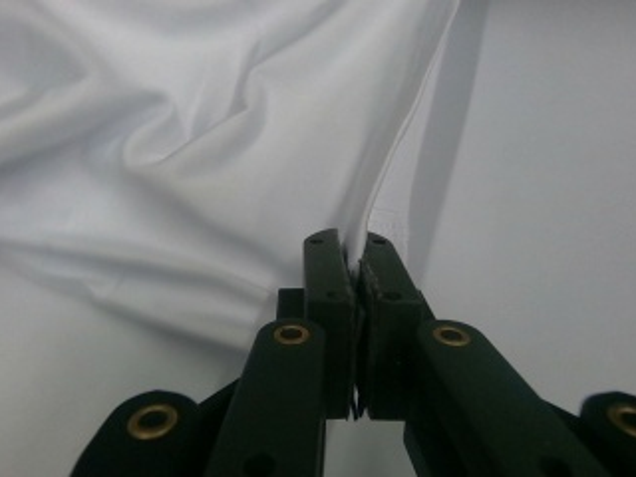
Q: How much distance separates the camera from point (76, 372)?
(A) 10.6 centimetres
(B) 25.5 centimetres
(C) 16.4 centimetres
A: (A)
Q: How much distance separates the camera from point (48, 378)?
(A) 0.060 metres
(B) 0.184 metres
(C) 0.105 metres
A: (C)
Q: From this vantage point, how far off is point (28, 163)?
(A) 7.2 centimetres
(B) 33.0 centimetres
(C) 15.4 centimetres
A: (C)
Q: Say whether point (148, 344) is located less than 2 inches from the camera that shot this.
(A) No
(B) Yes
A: (A)
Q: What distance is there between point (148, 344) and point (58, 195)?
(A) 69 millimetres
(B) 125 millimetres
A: (A)
